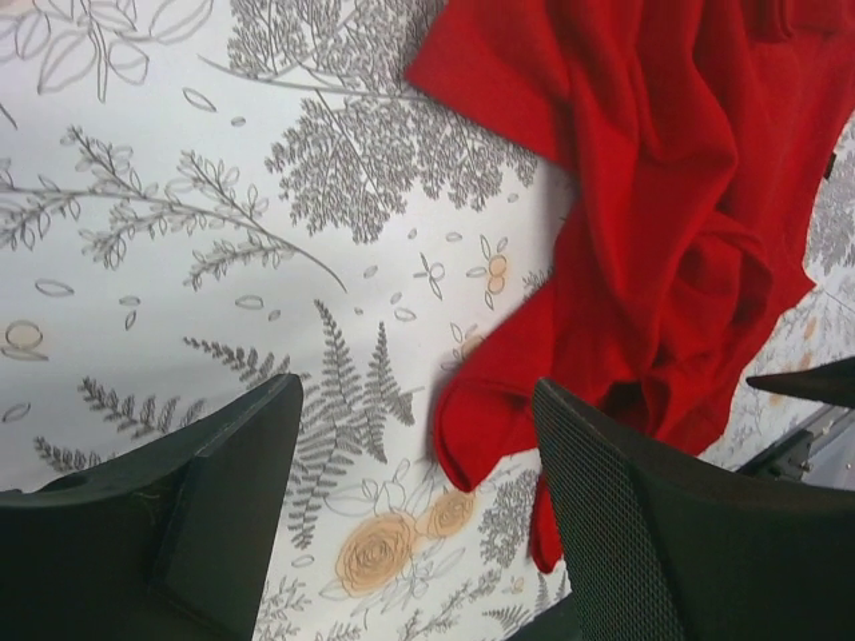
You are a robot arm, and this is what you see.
Q: The grey floral-print cloth seen at (238, 207) - right of the hand or not?
A: no
Q: i need the depth for the grey floral-print cloth seen at (238, 207)
A: 6.1 in
Q: Can you confirm the red cloth seen at (696, 114) lies to the right of the end effector?
A: yes
Q: Project the fingertip-to-red cloth seen at (696, 114) vector onto the approach axis: how long is it?
A: 4.5 in
